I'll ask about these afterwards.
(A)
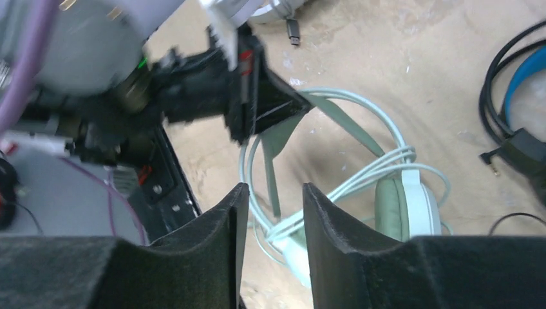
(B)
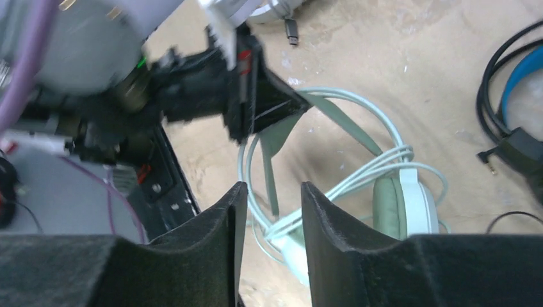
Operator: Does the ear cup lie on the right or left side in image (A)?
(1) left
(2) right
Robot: 2
